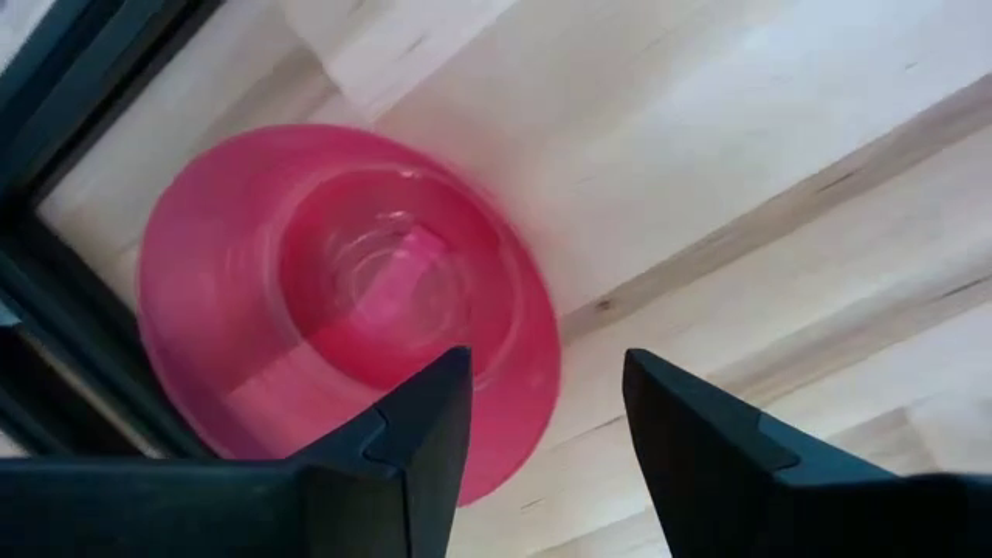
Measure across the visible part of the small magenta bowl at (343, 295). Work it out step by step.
Actual span: about 14.3 cm
Edges: (138, 260), (559, 349)
Apparent span = sqrt((559 - 138)^2 + (349 - 260)^2) = 430 px
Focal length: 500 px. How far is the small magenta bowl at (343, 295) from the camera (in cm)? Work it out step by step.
Distance from the camera = focal length * actual span / apparent span = 500 * 14.3 / 430 = 16.6 cm
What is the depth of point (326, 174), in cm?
16.4
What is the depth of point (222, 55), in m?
0.157
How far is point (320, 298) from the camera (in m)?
0.183
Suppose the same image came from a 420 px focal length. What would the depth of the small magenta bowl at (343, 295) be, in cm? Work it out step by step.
Distance from the camera = focal length * actual span / apparent span = 420 * 14.3 / 430 = 14.0 cm
